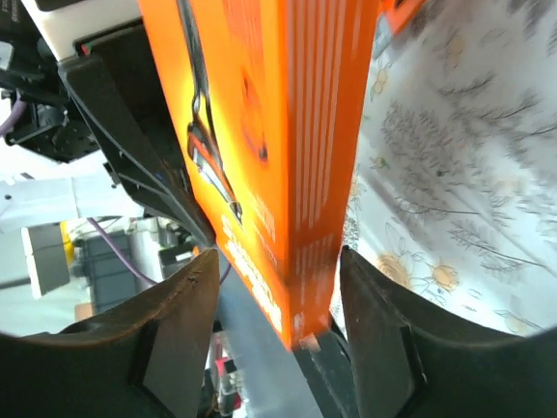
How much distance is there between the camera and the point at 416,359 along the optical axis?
6.2 centimetres

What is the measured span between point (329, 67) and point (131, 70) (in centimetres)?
16.6

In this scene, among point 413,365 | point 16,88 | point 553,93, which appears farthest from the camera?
point 16,88

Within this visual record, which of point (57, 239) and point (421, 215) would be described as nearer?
point (421, 215)

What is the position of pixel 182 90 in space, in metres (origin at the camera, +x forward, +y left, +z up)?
(0.164, 0.041, 0.051)

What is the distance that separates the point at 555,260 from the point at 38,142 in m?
0.37

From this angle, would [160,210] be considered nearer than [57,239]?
Yes

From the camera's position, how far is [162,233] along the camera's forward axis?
1.12m

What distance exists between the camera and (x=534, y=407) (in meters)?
0.04

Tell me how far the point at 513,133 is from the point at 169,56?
0.16 metres

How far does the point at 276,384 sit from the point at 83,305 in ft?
7.65

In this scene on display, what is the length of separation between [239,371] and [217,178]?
749 millimetres

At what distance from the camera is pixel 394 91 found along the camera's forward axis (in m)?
0.25

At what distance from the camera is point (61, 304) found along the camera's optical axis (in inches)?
109.72

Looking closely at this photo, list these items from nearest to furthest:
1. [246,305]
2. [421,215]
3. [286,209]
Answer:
[286,209] < [421,215] < [246,305]

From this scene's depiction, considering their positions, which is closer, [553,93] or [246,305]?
[553,93]

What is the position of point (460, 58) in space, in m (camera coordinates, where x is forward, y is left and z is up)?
(0.197, -0.096, 0.079)

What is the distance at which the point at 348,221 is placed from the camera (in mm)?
324

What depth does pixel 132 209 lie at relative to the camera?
0.53m

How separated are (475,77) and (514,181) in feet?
0.18

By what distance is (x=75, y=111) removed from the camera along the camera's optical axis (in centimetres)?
29.5

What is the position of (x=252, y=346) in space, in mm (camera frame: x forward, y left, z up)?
(694, 48, -251)

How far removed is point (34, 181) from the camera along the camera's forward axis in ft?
1.54
